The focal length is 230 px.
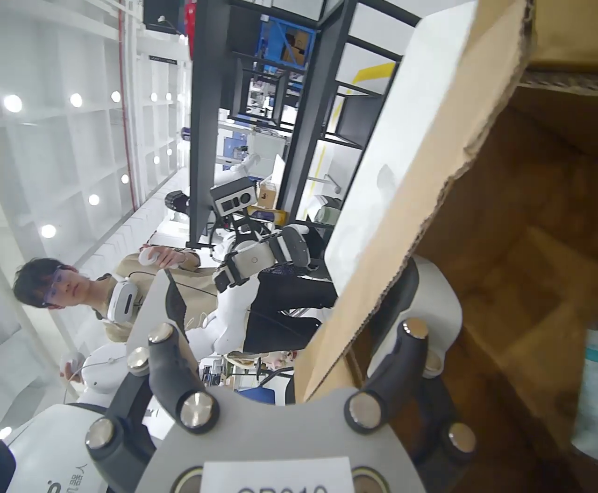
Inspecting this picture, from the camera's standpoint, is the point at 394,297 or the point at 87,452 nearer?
the point at 394,297

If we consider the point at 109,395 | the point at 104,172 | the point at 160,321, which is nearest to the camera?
the point at 160,321

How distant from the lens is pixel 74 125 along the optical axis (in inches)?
127.55

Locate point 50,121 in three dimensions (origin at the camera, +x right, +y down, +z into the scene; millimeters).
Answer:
(-3400, -1760, 2896)

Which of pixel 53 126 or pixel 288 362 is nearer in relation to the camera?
pixel 288 362

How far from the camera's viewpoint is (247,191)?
0.331m

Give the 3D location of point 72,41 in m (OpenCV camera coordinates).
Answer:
(-3.156, -2.957, 2.827)

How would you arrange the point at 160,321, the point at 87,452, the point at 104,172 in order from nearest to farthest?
the point at 160,321, the point at 87,452, the point at 104,172

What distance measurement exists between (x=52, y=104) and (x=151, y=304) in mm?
4746

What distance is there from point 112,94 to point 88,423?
5.422 m

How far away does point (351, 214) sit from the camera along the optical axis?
59.9 cm

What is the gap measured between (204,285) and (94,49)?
4.895 meters

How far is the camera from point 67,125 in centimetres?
316.0

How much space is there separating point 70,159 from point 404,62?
4.838 metres

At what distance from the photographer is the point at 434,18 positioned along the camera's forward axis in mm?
365

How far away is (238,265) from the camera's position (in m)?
0.324

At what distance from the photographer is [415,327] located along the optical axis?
0.238ft

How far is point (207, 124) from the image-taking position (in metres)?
0.656

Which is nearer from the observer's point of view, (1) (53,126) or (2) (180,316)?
(2) (180,316)

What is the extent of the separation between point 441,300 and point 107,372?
615 millimetres

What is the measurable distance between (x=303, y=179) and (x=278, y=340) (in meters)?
0.660

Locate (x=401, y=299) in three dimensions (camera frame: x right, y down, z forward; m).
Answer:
(0.041, 0.020, 0.085)

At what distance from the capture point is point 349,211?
610 mm
